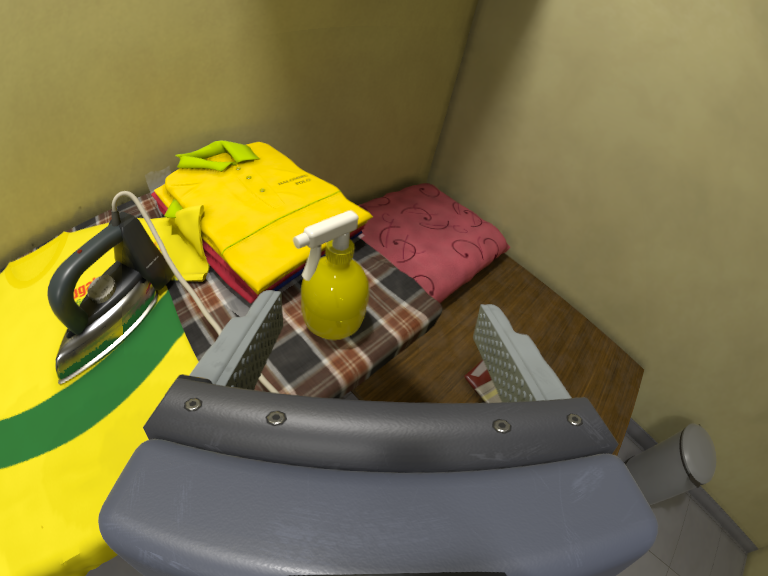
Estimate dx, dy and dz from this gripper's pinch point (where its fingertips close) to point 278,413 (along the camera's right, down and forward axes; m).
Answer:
(-0.021, 0.014, -0.096)

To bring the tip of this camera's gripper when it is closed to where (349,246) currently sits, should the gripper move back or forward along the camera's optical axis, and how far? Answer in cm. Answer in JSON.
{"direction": "forward", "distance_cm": 19.3}

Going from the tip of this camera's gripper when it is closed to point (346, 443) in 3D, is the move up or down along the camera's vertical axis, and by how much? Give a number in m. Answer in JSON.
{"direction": "down", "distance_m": 0.018}

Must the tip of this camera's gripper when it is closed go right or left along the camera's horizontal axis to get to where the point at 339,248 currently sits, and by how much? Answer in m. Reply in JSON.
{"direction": "left", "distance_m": 0.045}

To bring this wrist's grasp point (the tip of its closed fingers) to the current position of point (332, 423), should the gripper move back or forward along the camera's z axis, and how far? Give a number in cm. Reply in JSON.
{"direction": "back", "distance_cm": 9.6}

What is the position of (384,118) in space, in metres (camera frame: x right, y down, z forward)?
(0.002, -0.553, 0.996)

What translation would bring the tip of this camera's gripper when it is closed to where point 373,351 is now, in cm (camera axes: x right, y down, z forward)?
(-1.2, 7.0, 27.1)

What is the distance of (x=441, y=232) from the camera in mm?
1100

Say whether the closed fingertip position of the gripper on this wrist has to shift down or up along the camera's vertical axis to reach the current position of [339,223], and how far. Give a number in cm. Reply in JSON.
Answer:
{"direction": "up", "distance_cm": 7.7}

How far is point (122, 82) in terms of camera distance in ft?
1.32

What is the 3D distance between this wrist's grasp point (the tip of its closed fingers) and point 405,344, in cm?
32.4

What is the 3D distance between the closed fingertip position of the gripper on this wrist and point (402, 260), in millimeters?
807

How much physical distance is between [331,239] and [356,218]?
0.111 feet

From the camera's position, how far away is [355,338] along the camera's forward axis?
442 mm

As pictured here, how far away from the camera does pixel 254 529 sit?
41 millimetres

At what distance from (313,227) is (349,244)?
0.06 metres

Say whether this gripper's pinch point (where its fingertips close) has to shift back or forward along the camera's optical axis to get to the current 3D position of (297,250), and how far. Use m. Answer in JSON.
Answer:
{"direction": "forward", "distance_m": 0.292}

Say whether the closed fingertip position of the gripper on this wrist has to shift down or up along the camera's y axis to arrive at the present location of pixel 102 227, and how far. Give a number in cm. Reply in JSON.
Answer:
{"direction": "up", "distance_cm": 13.2}

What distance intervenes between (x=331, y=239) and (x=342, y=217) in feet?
0.08

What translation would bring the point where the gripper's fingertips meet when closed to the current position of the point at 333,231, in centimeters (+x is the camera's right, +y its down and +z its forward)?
(-4.7, -6.9, 15.6)
